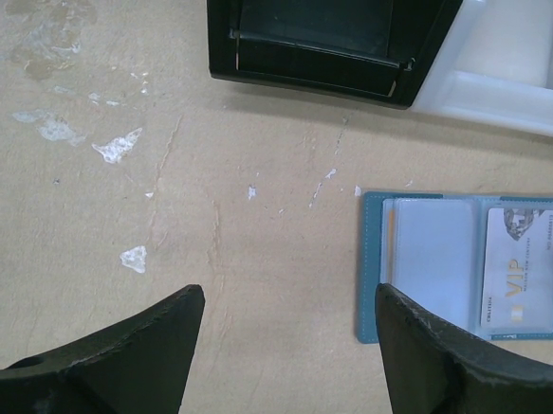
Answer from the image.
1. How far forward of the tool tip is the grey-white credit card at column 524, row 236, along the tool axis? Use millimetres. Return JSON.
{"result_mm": 89}
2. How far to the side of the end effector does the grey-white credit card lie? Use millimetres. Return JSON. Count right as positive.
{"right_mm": 161}
